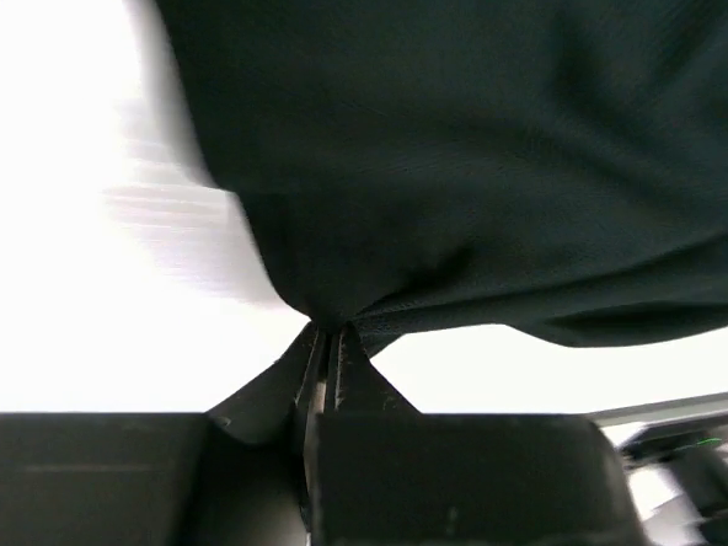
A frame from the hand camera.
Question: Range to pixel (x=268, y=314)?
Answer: Around 19.0 centimetres

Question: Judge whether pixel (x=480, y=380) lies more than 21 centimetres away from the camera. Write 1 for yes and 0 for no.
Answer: 1

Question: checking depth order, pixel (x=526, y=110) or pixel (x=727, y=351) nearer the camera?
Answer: Pixel (x=526, y=110)

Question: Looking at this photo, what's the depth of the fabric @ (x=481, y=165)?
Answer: Around 15.2 centimetres

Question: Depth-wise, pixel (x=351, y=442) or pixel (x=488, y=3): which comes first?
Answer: Pixel (x=351, y=442)

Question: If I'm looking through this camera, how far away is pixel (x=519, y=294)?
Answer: Around 20.2 centimetres

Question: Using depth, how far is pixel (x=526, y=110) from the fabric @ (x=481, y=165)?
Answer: Around 2.0 centimetres

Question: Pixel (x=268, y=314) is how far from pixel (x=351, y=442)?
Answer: Around 16.2 centimetres

